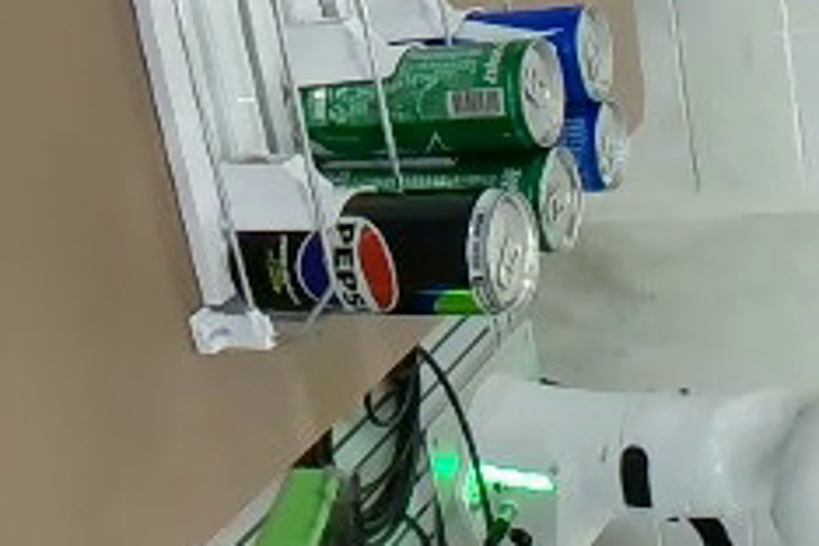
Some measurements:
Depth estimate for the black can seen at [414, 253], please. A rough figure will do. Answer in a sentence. Its depth is about 531 mm.
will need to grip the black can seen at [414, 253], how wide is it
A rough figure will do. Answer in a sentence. I'd estimate 52 mm.
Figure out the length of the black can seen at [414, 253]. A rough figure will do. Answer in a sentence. My estimate is 136 mm.
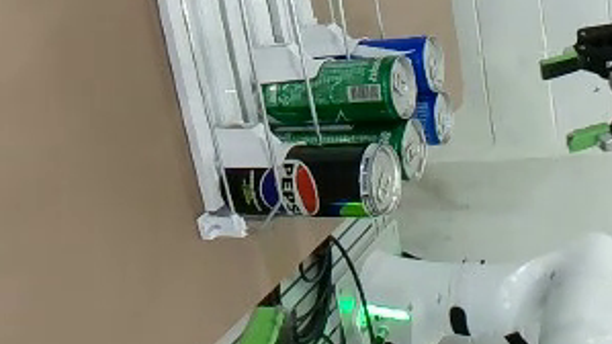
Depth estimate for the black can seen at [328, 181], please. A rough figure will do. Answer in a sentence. Its depth is about 531 mm.
